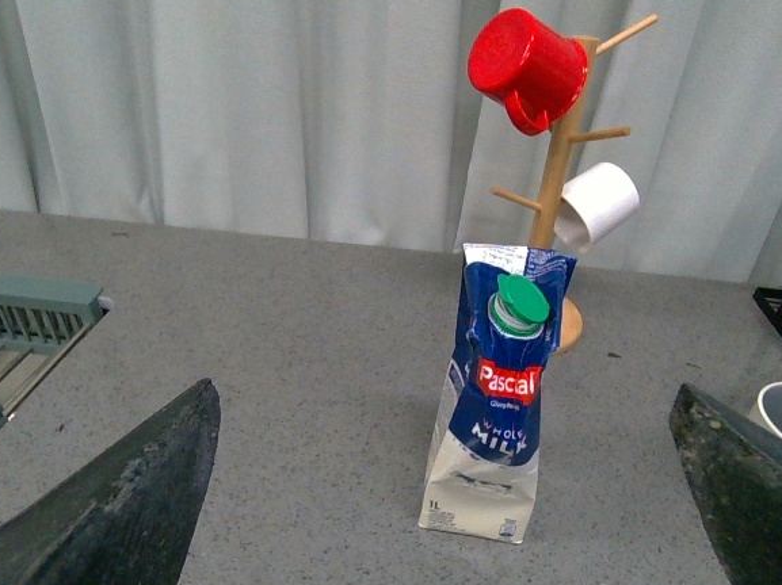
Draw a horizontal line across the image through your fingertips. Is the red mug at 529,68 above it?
yes
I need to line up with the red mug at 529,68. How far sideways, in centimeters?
9.2 cm right
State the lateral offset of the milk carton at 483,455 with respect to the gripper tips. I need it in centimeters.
4.2 cm right
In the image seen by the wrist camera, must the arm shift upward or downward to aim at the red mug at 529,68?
up
